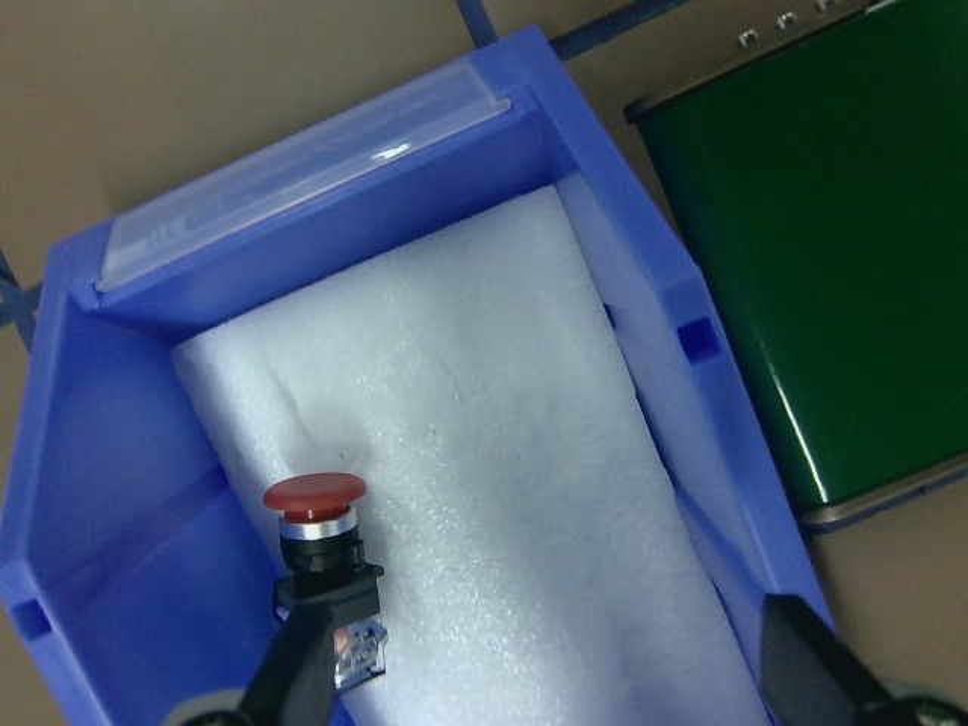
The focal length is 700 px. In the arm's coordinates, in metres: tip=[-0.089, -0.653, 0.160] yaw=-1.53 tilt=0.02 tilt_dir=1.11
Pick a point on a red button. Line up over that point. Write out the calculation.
Red button: at (310, 498)
Where the gripper would land: (526, 476)
Gap right in the picture ≈ -0.078 m
Gap up in the picture ≈ 0.002 m
Picture right, in the arm's axes = (cos(yaw), sin(yaw)) = (cos(-1.53), sin(-1.53)) = (0.041, -0.999)
Picture up, in the arm's axes = (-sin(yaw), cos(yaw)) = (0.999, 0.041)
Move = gap right * picture right + gap up * picture up = -0.078 * (0.041, -0.999) + 0.002 * (0.999, 0.041) = (-0.001, 0.078) m
New position = tip + move = (-0.089, -0.653) + (-0.001, 0.078) = (-0.090, -0.575) m
Length of the move = sqrt((-0.001)^2 + 0.078^2) = 0.078 m
Lined up already (within 0.02 m)? 0.078 >= 0.02, so no
